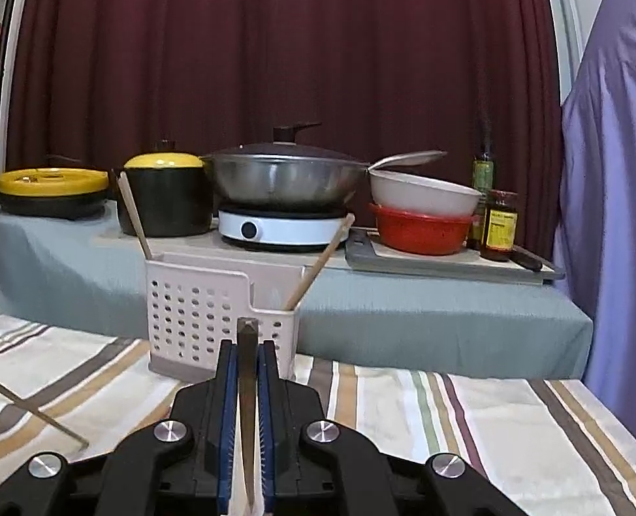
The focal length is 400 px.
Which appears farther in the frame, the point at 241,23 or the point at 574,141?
the point at 241,23

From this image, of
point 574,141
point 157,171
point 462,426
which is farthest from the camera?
point 574,141

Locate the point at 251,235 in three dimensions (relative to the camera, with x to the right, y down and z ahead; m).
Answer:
(-0.111, -0.038, 0.671)

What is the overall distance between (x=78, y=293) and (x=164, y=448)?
712mm

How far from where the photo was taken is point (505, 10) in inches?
32.65

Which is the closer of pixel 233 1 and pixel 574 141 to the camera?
pixel 574 141

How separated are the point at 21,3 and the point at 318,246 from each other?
1.382 meters

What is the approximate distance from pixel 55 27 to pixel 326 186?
1196 millimetres

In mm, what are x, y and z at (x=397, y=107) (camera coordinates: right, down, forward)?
(232, -413, 1056)

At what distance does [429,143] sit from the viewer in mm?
1072

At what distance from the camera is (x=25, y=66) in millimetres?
1000

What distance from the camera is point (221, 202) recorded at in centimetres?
74.8

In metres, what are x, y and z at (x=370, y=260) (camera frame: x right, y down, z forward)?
(0.089, 0.004, 0.675)

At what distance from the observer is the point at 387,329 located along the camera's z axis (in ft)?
1.954

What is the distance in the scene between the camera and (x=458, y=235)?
2.346 feet

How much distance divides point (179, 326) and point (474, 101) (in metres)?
0.995

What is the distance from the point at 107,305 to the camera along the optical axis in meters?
0.632

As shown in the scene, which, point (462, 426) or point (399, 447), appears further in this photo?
point (462, 426)

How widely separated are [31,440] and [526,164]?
1.079m

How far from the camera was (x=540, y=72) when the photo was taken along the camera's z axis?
2.722ft

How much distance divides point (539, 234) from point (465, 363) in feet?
1.684

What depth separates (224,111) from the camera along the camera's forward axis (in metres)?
1.109

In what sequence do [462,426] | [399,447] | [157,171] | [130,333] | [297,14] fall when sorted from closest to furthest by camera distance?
[399,447], [462,426], [130,333], [157,171], [297,14]
